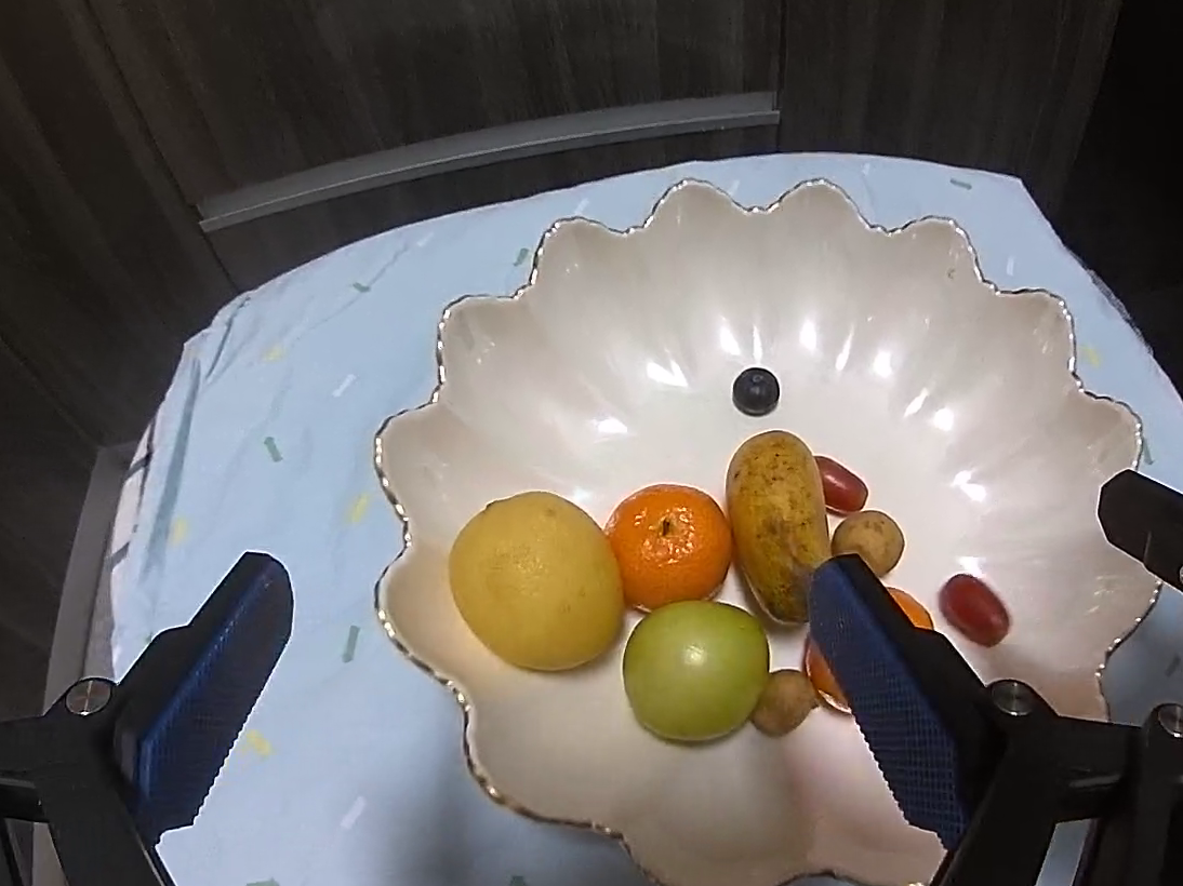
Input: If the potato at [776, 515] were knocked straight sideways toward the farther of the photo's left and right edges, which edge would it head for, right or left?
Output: left
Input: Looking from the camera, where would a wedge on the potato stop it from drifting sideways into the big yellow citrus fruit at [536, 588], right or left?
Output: left
